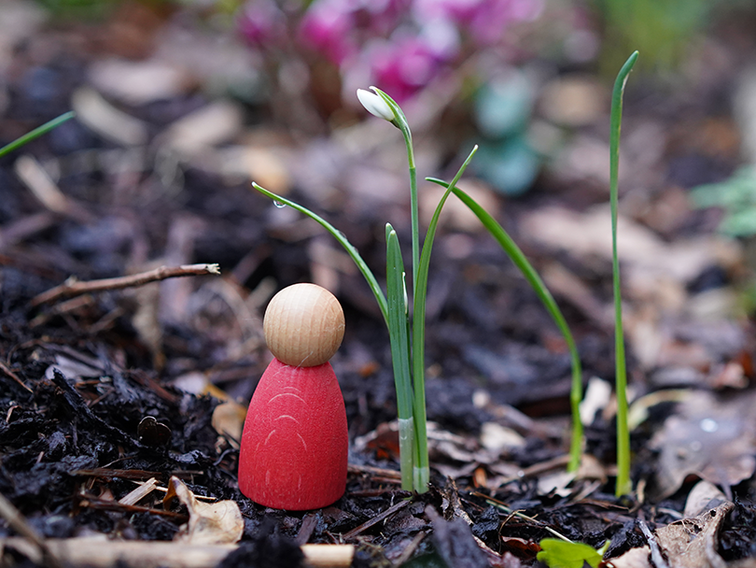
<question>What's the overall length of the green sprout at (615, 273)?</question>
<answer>12.8 cm</answer>
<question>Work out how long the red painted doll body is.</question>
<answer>5.9 cm</answer>
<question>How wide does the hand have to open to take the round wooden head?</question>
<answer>2.1 cm</answer>
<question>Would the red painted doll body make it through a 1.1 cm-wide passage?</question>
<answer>no</answer>
